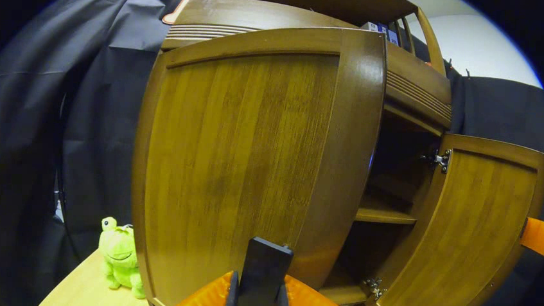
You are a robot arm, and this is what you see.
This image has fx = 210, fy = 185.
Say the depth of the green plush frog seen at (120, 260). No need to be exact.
about 29 cm

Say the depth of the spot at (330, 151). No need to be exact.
about 13 cm

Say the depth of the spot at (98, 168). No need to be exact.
about 49 cm

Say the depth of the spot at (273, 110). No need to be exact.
about 15 cm

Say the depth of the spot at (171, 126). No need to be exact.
about 19 cm

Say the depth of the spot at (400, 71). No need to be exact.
about 30 cm

